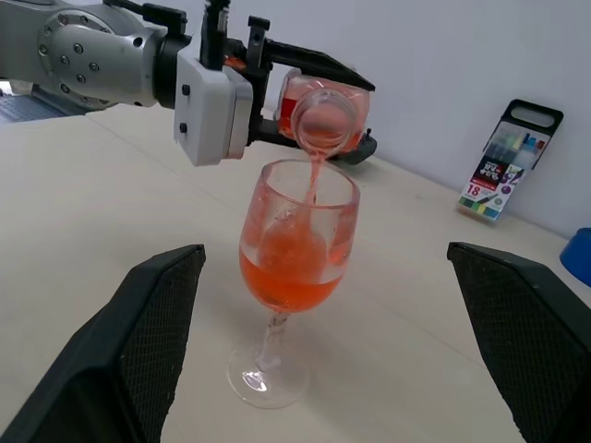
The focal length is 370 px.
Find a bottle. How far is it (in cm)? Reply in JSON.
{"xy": [320, 114], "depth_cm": 22.0}
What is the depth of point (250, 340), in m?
0.31
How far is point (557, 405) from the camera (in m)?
0.06
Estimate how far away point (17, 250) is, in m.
0.35
